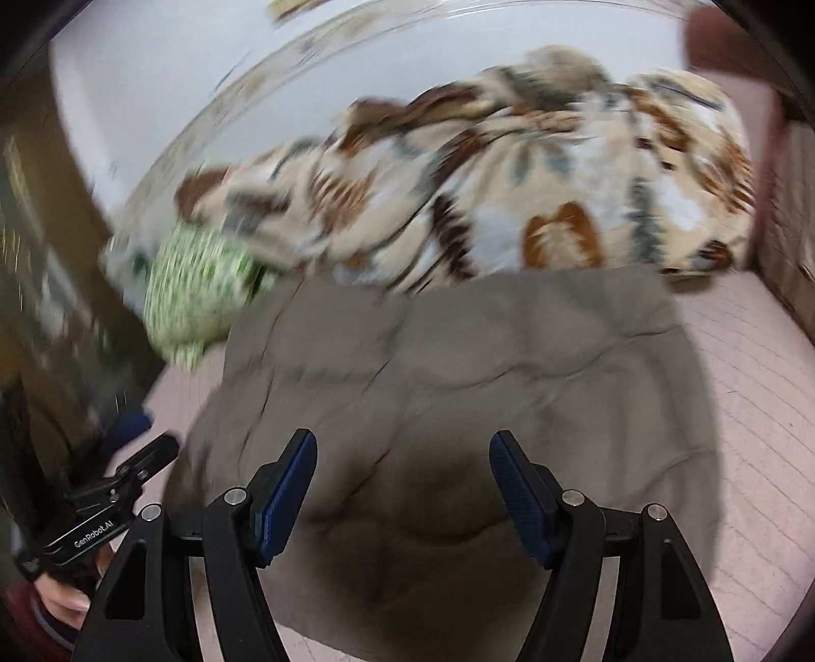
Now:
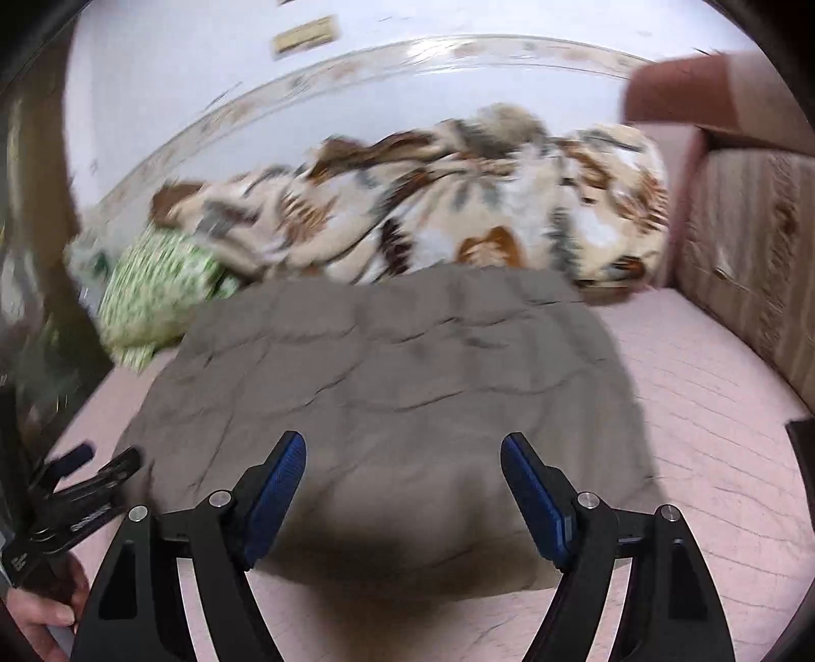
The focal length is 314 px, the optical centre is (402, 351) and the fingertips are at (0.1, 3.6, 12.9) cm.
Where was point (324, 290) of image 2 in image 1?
[354, 305]
